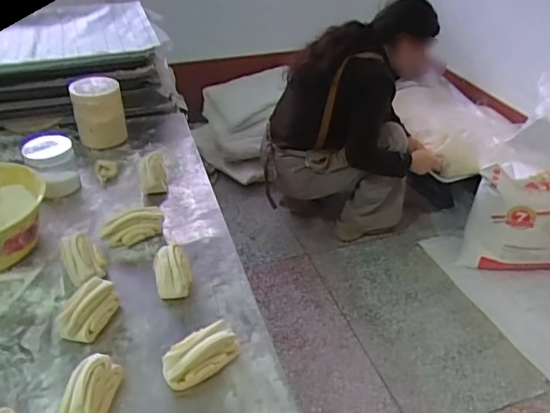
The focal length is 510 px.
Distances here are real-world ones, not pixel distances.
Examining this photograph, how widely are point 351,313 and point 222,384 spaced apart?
1.189 meters

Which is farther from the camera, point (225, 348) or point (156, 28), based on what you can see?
point (156, 28)

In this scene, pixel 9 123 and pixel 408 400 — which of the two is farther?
pixel 408 400

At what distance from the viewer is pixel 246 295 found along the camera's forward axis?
2.470 feet

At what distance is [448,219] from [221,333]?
167.8 centimetres

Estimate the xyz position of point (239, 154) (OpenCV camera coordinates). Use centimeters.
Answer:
(-17.3, -25.3, 250.4)

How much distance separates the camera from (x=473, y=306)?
1.811 m

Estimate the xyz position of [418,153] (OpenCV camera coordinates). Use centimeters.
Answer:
(52.4, -19.3, 188.2)

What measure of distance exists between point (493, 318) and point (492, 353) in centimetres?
16.1

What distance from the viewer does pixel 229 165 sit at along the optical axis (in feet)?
8.161

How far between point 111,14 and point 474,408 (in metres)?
1.525

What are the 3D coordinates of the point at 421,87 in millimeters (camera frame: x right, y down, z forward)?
(691, -557, 2419)

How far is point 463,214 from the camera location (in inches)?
84.06

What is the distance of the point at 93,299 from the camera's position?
0.679 meters

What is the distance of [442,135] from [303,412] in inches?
48.40

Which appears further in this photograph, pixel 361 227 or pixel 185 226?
pixel 361 227

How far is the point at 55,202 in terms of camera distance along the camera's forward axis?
3.096 feet

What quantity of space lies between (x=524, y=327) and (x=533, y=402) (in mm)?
289

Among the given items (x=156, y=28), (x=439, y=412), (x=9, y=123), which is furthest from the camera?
(x=439, y=412)

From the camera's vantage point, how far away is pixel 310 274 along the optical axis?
1.904m

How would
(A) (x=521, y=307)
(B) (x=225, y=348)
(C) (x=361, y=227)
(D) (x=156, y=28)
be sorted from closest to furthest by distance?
1. (B) (x=225, y=348)
2. (D) (x=156, y=28)
3. (A) (x=521, y=307)
4. (C) (x=361, y=227)

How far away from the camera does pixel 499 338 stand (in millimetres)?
1668

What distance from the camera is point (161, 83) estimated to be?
126.8 cm
